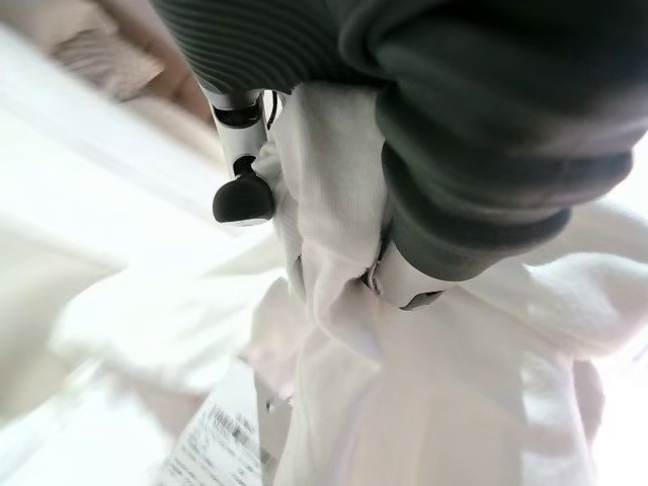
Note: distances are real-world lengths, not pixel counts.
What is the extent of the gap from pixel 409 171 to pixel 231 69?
0.042m

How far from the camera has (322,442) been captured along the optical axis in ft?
0.409

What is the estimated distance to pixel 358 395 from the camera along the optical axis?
0.374ft

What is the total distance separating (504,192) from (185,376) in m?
0.271

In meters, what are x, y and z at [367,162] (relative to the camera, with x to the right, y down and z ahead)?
(0.008, -0.022, 0.071)

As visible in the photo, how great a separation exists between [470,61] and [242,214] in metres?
0.088

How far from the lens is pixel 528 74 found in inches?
1.51

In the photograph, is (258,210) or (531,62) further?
(258,210)

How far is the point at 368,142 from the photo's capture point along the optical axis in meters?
0.069

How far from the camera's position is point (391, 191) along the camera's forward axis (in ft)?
0.214

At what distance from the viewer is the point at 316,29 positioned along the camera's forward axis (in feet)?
0.175

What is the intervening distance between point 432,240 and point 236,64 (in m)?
0.053

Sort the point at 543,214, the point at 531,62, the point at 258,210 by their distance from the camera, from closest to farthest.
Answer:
the point at 531,62
the point at 543,214
the point at 258,210

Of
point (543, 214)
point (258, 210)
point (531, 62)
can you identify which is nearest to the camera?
point (531, 62)

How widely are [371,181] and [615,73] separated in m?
0.043

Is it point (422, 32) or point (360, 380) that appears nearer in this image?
point (422, 32)

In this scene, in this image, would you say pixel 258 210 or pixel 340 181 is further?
pixel 258 210

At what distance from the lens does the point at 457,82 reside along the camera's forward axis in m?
0.042

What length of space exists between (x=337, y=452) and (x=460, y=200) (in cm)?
11.3

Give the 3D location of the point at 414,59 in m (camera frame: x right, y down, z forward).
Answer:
(0.012, -0.028, 0.044)

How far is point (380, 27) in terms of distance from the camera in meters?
0.044

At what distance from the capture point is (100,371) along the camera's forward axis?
9.35 inches

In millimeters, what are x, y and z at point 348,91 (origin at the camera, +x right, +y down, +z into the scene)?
(4, -37, 68)
